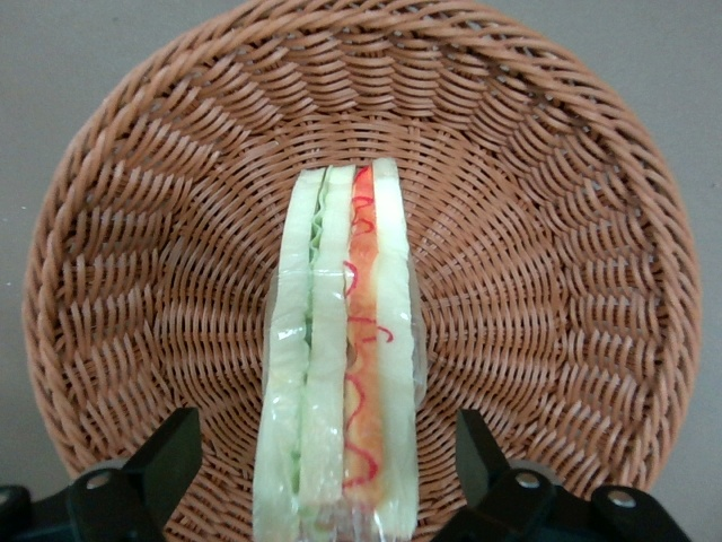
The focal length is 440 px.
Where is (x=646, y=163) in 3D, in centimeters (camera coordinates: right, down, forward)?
(11.3, -4.5, 17.3)

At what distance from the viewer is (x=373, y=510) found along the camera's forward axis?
12.3 cm

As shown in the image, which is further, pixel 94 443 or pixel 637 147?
pixel 94 443

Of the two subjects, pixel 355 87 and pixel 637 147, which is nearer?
pixel 637 147

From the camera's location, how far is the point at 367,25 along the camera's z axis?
168mm

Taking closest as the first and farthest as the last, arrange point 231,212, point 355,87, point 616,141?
point 616,141 < point 355,87 < point 231,212

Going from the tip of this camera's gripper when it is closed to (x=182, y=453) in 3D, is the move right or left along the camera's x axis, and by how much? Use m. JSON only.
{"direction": "left", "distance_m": 0.044}

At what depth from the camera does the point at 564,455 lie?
8.66 inches

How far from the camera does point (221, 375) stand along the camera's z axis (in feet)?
0.770

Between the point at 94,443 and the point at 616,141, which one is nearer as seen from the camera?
the point at 616,141

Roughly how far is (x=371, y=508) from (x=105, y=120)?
6.84 inches

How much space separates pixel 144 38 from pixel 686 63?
0.908 ft

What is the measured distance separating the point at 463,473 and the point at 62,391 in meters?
0.178

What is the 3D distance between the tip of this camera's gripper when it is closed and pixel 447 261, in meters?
0.101

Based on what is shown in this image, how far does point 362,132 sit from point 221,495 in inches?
8.02

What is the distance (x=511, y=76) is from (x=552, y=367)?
0.481 ft

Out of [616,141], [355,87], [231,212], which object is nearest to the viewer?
[616,141]

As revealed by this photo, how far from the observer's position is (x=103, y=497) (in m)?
0.099

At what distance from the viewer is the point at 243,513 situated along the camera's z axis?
23.4cm

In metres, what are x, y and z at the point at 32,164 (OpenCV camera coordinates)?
(-0.176, -0.060, 0.231)

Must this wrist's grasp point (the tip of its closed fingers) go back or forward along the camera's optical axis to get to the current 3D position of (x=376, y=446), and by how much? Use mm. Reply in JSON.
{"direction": "back", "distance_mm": 35}

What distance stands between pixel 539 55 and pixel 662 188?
0.236ft

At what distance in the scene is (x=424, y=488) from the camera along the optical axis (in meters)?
0.242

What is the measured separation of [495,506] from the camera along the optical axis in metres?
0.094

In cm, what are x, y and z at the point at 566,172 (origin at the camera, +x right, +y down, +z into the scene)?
(9.1, -4.7, 19.5)

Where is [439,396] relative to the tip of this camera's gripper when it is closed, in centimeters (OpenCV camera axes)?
(5.3, 1.2, 7.3)

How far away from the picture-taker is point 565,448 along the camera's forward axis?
0.220m
